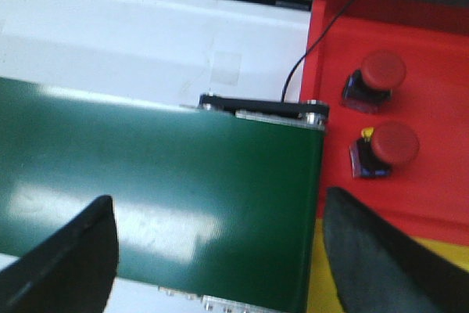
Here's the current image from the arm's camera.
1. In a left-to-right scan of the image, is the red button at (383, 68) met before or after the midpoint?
after
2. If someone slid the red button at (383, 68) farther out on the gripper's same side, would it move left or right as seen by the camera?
right
